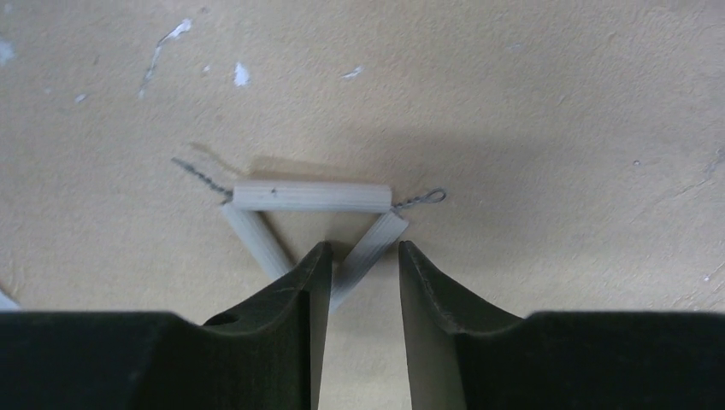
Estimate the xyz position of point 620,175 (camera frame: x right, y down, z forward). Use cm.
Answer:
(10.1, -1.4, 14.8)

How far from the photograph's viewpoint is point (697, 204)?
0.513 ft

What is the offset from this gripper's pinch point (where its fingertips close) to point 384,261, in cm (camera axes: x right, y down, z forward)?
(0.8, 0.6, 0.8)

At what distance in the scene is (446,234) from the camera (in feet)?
0.504

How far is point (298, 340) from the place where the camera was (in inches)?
3.09

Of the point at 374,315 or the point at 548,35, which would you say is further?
the point at 374,315

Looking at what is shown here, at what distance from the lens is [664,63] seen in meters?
0.130

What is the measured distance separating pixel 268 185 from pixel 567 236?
0.411 ft

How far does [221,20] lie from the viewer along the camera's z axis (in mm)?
115

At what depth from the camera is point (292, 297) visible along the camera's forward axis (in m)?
0.089

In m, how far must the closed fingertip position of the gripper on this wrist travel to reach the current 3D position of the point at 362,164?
0.035

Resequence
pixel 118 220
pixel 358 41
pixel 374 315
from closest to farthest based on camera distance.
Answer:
pixel 358 41 < pixel 118 220 < pixel 374 315

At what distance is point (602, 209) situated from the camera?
6.06 inches

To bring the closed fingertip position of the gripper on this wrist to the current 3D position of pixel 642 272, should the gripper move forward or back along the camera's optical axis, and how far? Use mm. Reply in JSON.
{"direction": "forward", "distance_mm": 21}

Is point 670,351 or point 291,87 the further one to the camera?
point 291,87

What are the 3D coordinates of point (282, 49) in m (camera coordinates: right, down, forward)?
(-0.028, -0.052, 0.120)

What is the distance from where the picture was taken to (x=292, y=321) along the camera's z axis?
0.078 metres

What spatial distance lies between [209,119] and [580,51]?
0.130m

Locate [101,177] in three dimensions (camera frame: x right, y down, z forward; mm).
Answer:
(-97, -12, 133)

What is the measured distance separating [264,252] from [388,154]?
62mm

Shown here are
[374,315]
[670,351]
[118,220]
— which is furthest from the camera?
[374,315]

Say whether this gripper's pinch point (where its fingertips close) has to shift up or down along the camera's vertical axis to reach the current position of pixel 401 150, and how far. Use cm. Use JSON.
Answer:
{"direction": "up", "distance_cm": 3.7}

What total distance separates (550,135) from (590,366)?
124 mm

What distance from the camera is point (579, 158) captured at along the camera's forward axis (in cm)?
14.3

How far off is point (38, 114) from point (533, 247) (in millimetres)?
191

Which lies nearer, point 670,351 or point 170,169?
point 670,351
